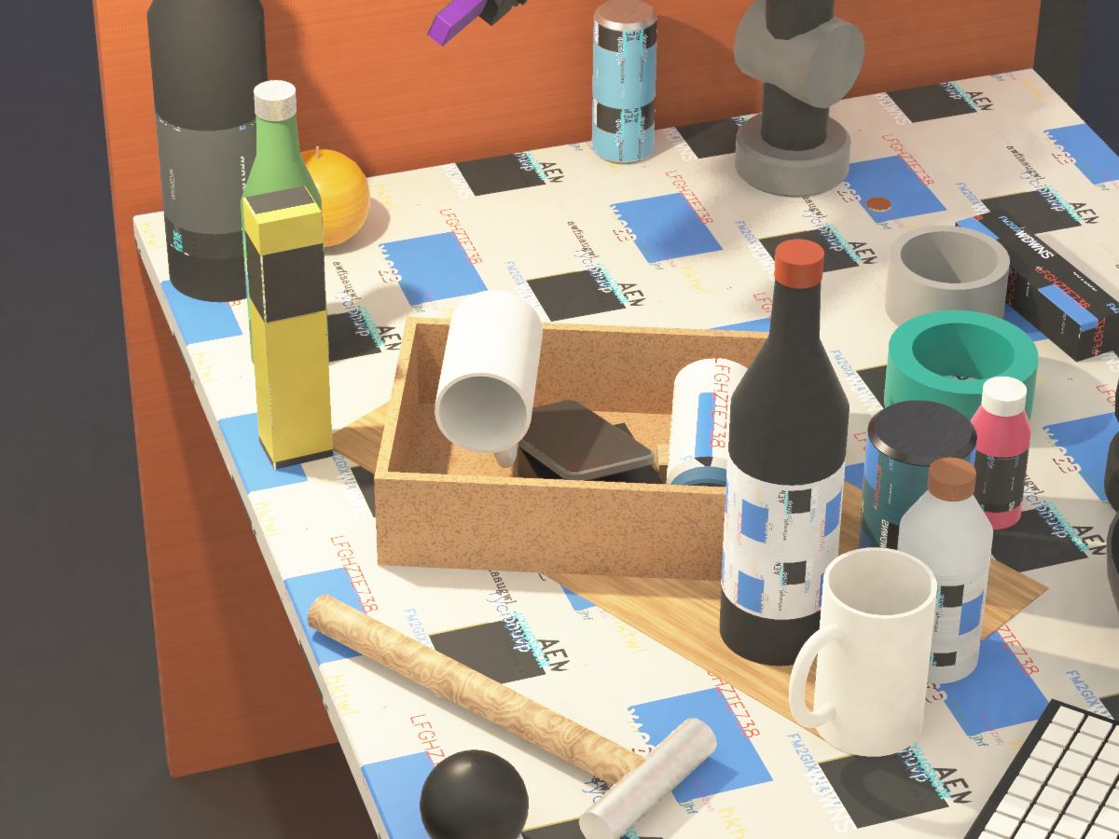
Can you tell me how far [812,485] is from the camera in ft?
5.986

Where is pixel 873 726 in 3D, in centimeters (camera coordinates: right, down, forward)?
(19.9, 19.5, 182.2)

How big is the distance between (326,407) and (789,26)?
53.6cm

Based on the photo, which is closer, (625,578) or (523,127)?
(625,578)

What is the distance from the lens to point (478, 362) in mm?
1955

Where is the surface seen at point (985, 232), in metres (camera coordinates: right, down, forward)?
(0.340, -0.149, 2.292)

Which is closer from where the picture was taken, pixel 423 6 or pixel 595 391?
pixel 595 391

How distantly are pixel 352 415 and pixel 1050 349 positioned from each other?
543 millimetres

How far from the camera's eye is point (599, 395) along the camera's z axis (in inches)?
83.94

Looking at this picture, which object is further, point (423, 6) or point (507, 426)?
point (423, 6)

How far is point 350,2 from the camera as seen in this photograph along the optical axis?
2.347 metres

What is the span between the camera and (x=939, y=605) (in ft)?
6.090

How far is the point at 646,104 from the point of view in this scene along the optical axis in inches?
95.08

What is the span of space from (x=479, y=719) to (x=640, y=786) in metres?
0.138

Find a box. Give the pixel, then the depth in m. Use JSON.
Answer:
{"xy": [289, 325], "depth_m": 2.019}

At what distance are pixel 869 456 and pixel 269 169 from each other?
0.492m

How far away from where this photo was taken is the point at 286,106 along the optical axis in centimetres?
206.6

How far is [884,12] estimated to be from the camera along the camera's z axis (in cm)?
252.5
